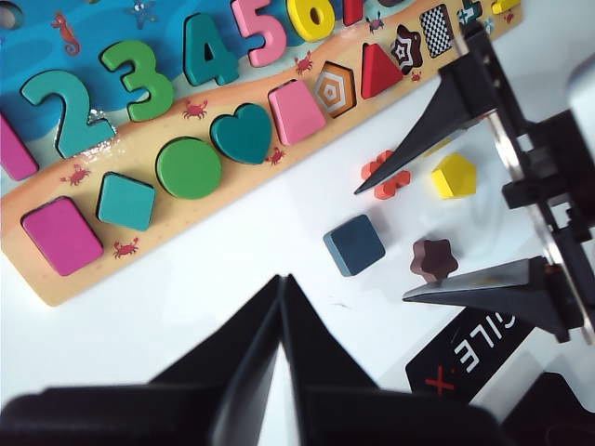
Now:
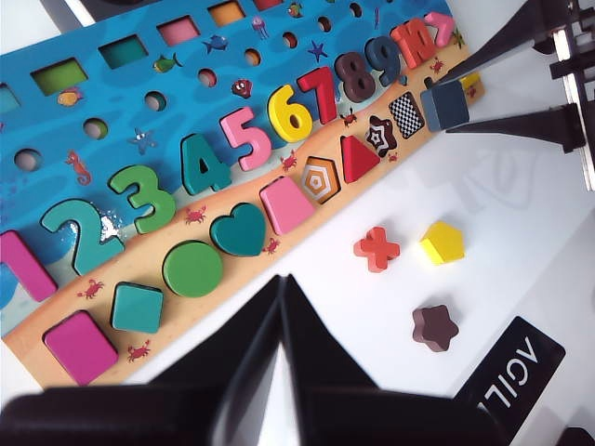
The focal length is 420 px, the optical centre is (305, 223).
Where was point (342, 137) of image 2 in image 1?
[365, 45]
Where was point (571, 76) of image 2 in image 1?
out of view
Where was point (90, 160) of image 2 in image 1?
[80, 26]
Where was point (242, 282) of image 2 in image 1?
[241, 190]
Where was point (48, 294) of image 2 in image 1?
[28, 173]
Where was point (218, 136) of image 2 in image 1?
[227, 19]
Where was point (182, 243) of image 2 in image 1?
[179, 139]
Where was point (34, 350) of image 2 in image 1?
[12, 233]
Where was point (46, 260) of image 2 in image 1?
[27, 136]
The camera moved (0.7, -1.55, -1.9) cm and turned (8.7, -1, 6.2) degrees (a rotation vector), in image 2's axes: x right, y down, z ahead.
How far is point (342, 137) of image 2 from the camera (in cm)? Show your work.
Same point in image 1: (365, 45)
Lens distortion: small
Corrected for the turn = (365, 45) rotated by (-8.7, 1, -6.2) degrees = (354, 110)
Shift in y = 110 − 137 = -27 px
Pixels from centre = 110 − 223 = -113 px
Depth = (focal length × move down − pixels from centre × move ahead) ÷ shift = (420 × (-1.55) − (-113) × (-1.9)) ÷ (-27) = (-651 − 214.7) ÷ (-27) = -865.7 ÷ (-27) = 32.1 cm
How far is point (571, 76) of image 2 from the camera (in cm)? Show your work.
Same point in image 1: out of view, so can't triangulate
Estimated depth ≈ 27.0 cm
